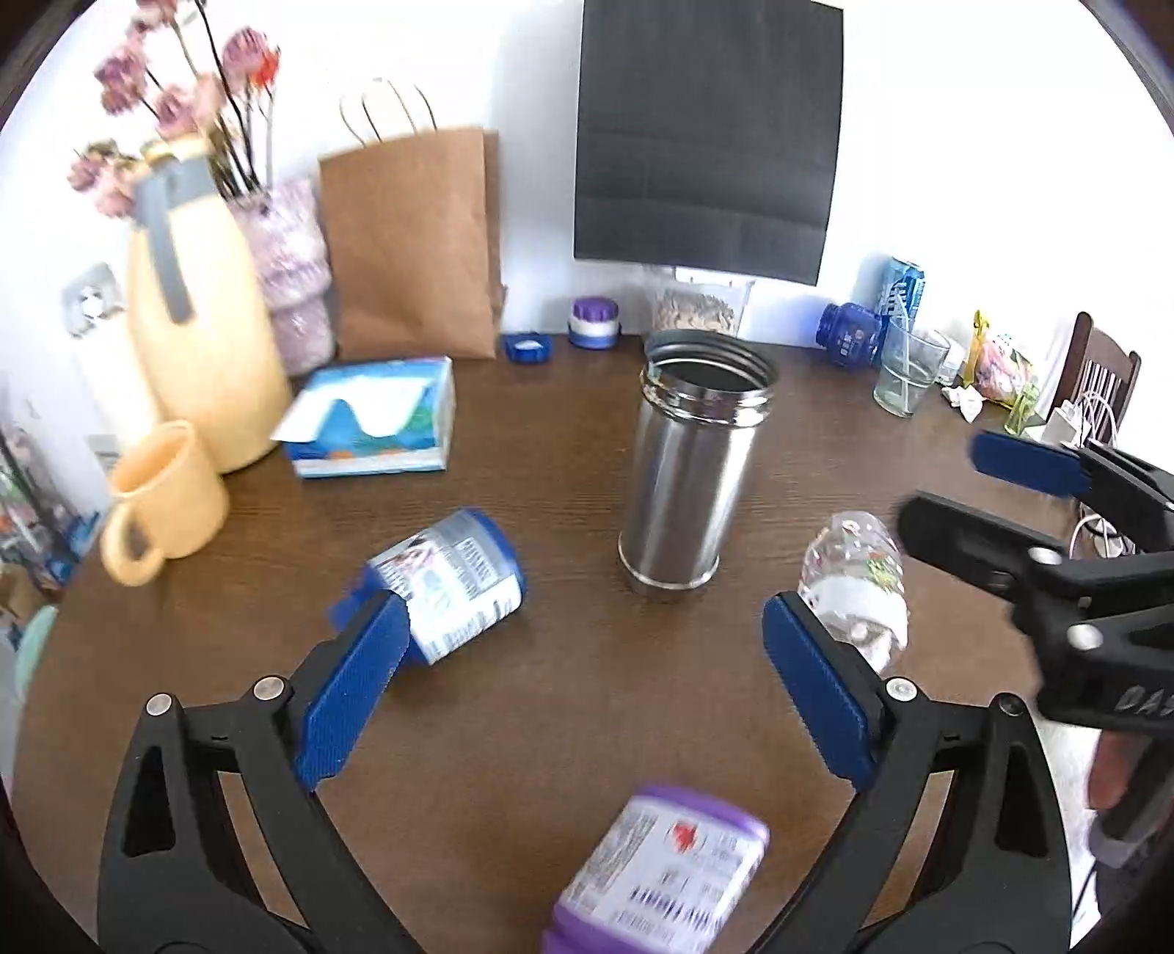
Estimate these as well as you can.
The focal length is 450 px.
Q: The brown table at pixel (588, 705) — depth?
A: 21.6 cm
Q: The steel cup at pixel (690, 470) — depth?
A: 20.6 cm
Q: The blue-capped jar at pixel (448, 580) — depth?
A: 20.6 cm
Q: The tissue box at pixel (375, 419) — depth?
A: 28.5 cm
